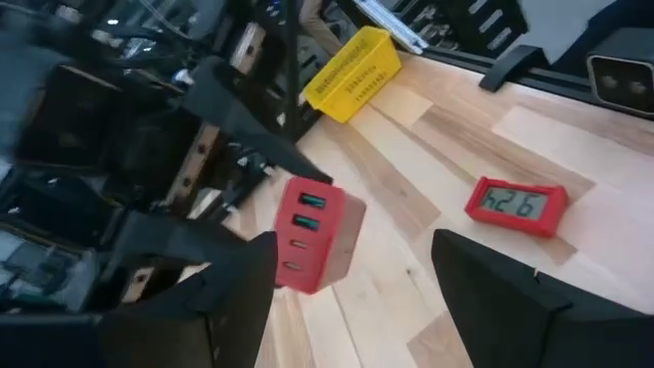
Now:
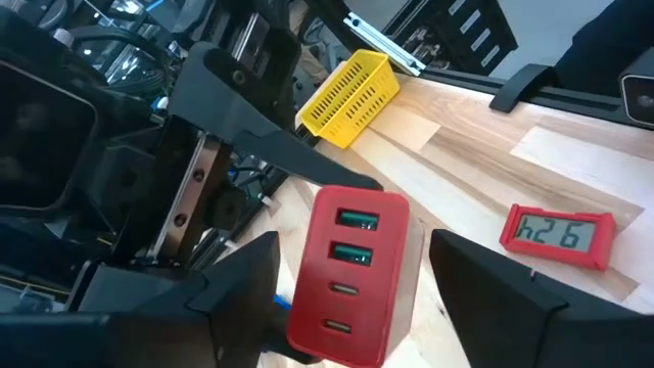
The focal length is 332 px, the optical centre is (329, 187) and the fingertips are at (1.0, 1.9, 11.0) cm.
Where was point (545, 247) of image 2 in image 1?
[503, 216]
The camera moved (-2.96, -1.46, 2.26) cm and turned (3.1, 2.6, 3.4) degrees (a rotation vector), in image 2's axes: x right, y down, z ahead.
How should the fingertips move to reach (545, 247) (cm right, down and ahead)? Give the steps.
Match in image 1: (503, 216)
Lens distortion: small
Corrected for the turn = (503, 216) rotated by (-3.1, -2.6, -3.4) degrees = (487, 224)
Disparity in x = 487 - 545 = -58 px
Pixels from centre = 487 - 329 = 158 px
Depth = (focal length * move right - pixels from centre * move ahead) / disparity = (332 * (-2.96) - 158 * 2.26) / (-58) = (-982.72 - 357.08) / (-58) = -1339.8 / (-58) = 23.1 cm
Right of the camera: about 15.2 cm
Down from the camera: about 4.3 cm
Offset = (right, down, depth) - fingertips = (15.2, 4.3, 23.1) - (1.0, 1.9, 11.0) = (14.2, 2.4, 12.1) cm
Would the fingertips close on that exact spot? no
